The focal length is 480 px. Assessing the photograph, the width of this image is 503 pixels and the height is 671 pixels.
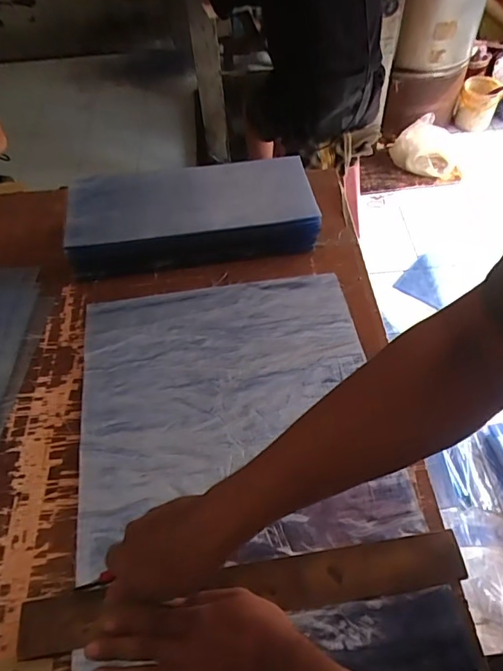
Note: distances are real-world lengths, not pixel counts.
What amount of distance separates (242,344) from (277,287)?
0.375 ft

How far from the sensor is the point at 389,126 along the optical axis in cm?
231.2

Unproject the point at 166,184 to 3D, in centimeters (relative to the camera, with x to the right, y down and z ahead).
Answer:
(-13.4, -23.9, 76.6)

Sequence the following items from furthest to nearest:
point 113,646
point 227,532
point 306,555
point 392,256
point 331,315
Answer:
point 392,256
point 331,315
point 306,555
point 113,646
point 227,532

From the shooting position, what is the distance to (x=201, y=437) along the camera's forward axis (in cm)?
57.7

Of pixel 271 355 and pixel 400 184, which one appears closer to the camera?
pixel 271 355

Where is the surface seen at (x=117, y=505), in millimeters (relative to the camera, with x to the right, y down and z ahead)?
(-147, 186, 531)

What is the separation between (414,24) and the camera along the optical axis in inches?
87.09

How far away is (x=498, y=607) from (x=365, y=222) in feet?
5.094

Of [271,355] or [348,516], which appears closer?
[348,516]

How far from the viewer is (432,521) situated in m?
0.531

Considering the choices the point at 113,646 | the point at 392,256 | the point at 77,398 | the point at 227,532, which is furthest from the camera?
the point at 392,256

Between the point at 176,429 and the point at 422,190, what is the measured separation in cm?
214.5

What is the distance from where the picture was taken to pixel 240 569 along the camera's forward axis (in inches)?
19.22

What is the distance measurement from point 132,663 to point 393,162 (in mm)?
2372

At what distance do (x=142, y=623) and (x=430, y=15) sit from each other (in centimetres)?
253.8

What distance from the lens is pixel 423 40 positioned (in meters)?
2.198

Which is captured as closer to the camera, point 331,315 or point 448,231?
point 331,315

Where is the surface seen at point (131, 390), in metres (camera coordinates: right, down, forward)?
(-0.153, 0.070, 0.619)

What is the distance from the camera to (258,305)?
0.697 metres

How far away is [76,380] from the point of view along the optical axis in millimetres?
641

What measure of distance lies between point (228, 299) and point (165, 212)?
163mm

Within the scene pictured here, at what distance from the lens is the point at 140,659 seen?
437 millimetres
